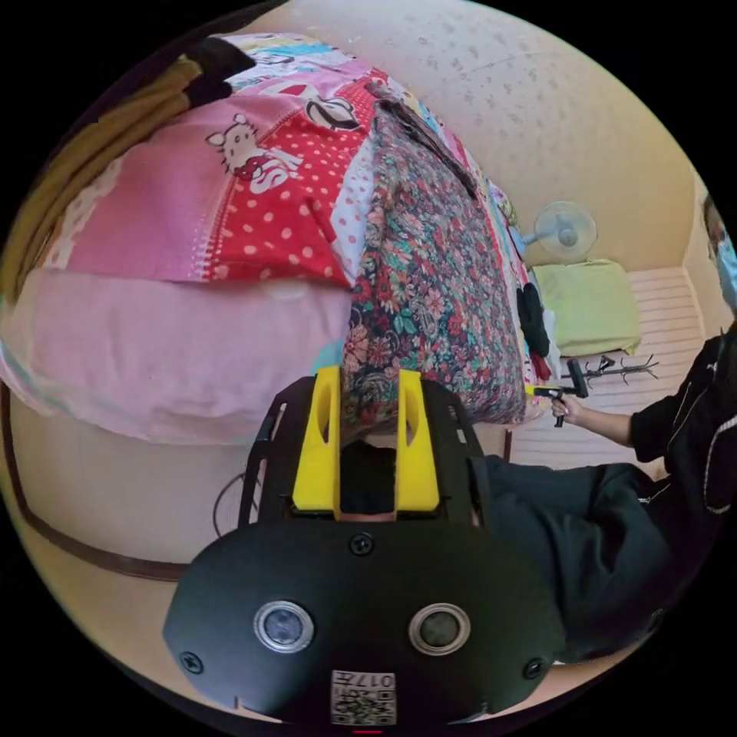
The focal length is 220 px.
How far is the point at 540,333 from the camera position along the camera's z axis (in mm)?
737

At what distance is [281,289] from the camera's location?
0.515 ft

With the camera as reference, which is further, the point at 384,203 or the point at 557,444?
the point at 557,444

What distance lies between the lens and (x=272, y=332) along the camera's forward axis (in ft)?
0.508

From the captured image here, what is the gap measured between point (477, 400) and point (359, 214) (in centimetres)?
33.4

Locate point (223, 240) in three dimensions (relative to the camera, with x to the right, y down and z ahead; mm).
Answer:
(-104, -94, 111)

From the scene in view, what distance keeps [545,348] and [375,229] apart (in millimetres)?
959

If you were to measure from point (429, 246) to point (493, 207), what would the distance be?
1.101 meters

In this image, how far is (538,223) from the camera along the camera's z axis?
0.943 meters

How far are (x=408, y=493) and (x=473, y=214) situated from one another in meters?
0.804

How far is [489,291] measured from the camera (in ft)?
1.545

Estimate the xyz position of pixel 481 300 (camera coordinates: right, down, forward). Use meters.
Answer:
(0.232, -0.163, 0.414)

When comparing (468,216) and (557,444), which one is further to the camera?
(557,444)

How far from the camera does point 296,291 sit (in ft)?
0.543

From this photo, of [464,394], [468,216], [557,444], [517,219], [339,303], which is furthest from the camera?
[557,444]

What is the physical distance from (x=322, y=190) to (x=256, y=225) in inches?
4.08

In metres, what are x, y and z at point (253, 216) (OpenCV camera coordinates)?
(-0.092, -0.124, 0.125)

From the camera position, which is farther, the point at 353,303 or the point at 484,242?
the point at 484,242

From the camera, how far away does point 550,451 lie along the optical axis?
211.5 centimetres

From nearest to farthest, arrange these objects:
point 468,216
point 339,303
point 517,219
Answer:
point 339,303
point 468,216
point 517,219

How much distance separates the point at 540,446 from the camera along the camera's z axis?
7.301ft

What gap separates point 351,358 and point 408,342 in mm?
79

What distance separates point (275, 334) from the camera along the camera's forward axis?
15.7 centimetres
